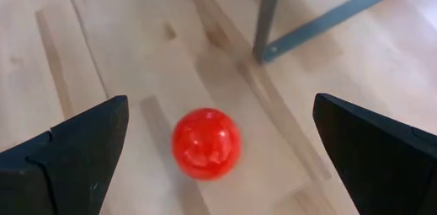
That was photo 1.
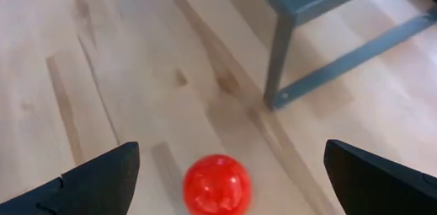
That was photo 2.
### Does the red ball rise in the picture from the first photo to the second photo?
no

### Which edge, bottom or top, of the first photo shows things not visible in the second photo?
bottom

